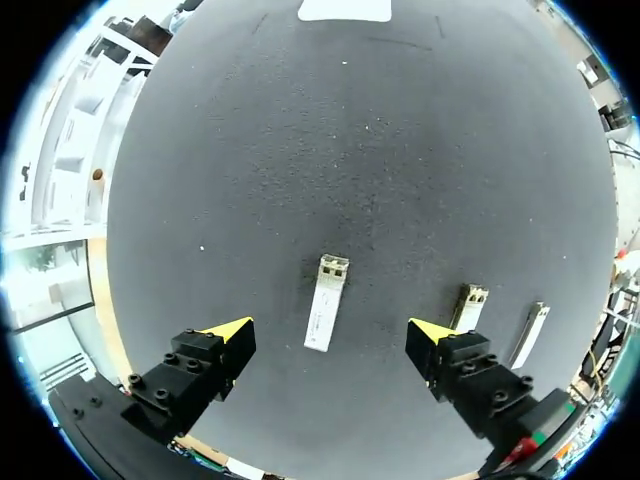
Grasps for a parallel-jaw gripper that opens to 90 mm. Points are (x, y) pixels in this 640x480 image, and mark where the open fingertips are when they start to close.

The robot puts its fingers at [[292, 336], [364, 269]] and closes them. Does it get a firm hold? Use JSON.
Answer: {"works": false, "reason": "slips"}

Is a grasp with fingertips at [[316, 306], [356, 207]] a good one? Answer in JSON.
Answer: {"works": false, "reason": "finger_hits_object"}

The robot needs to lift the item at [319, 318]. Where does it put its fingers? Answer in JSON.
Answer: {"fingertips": [[295, 298], [356, 313]]}

